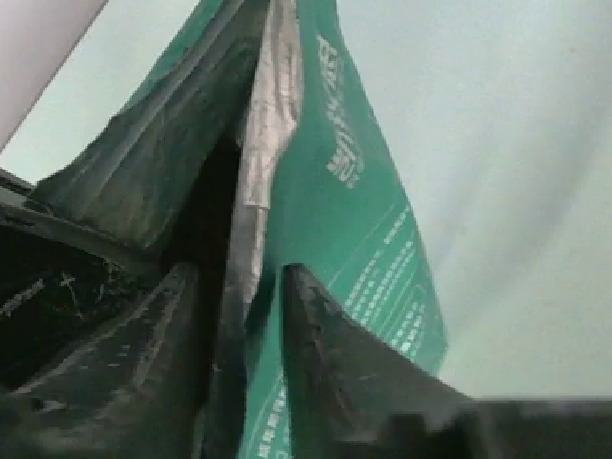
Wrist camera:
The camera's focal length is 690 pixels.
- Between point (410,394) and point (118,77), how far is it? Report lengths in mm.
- About 560 mm, straight-line.
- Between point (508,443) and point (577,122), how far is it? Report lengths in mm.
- About 490 mm, straight-line.
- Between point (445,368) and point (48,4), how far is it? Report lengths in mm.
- About 471 mm, straight-line.
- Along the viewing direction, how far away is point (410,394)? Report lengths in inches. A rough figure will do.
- 3 in, roughly.
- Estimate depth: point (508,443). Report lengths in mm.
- 36 mm, roughly.
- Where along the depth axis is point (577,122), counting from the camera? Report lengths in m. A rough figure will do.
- Somewhere near 0.49 m.
